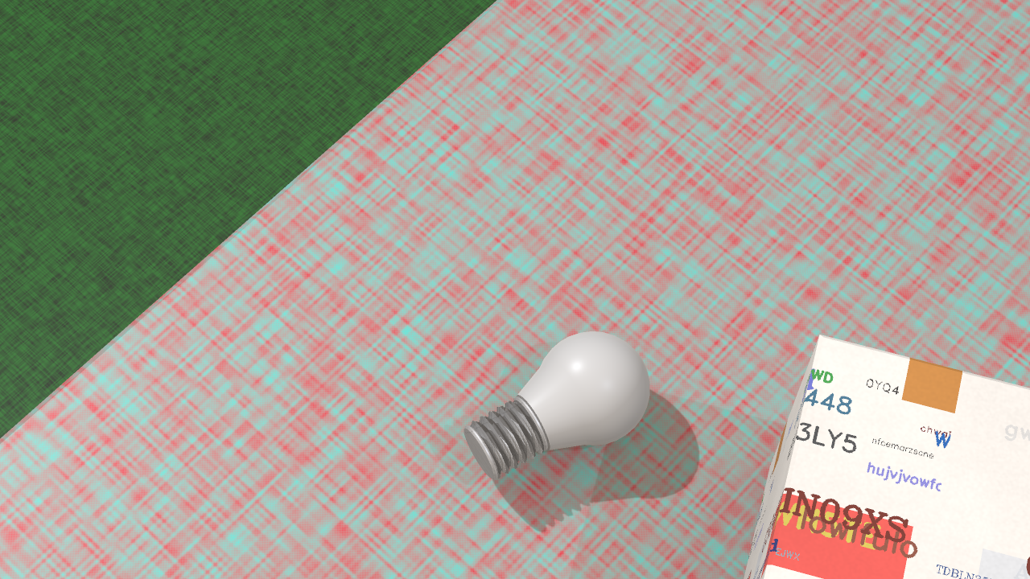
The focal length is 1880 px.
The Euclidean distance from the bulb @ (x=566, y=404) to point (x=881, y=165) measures 0.110m.
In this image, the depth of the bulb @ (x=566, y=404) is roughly 0.408m.
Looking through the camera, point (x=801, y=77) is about 0.472m away.
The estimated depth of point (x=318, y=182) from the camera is 0.456m.
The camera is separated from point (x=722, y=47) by 0.476m.
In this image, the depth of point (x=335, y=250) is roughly 0.448m.
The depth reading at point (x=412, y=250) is 0.449m.
